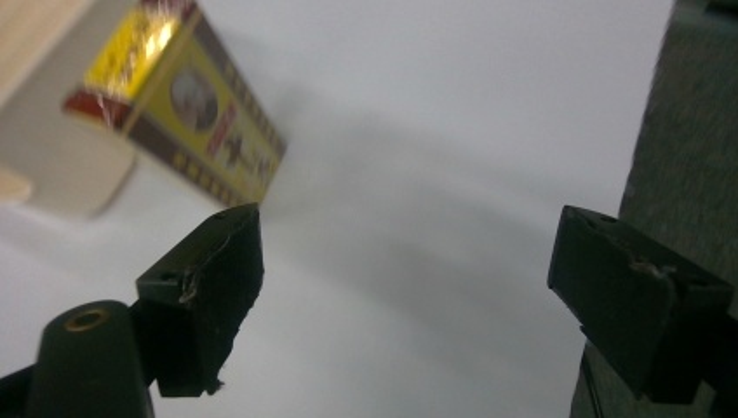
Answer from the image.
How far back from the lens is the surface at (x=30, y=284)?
Looking through the camera, the surface at (x=30, y=284) is about 24.3 cm away.
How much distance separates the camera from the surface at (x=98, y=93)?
The scene depth at the surface at (x=98, y=93) is 12.9 cm.
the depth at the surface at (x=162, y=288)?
The scene depth at the surface at (x=162, y=288) is 6.4 cm.
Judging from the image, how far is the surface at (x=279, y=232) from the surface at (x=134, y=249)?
In the real scene, the surface at (x=279, y=232) and the surface at (x=134, y=249) are separated by 9.6 cm, point to point.
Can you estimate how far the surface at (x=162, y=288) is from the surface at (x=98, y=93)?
The estimated distance from the surface at (x=162, y=288) to the surface at (x=98, y=93) is 10.2 cm.
